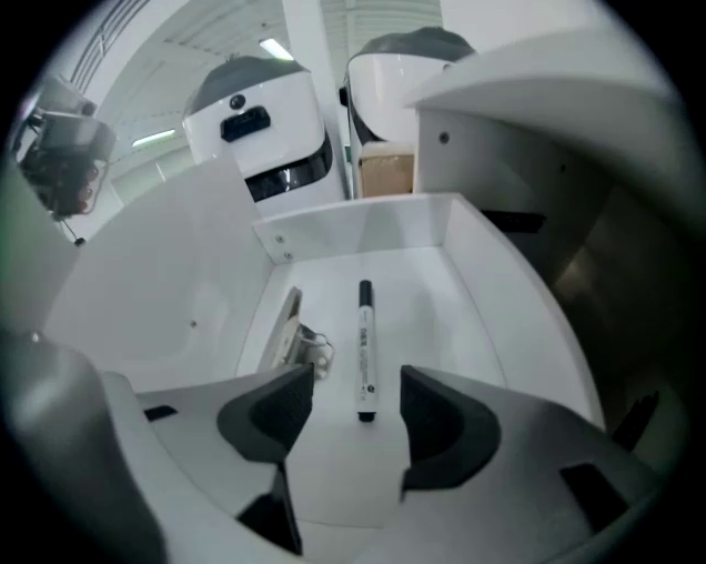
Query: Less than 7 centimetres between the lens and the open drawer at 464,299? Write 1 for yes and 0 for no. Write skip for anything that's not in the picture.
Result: 0
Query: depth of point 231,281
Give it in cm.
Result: 17.8
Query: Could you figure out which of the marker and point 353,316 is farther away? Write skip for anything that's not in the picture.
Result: point 353,316
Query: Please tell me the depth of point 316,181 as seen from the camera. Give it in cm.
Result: 56.7
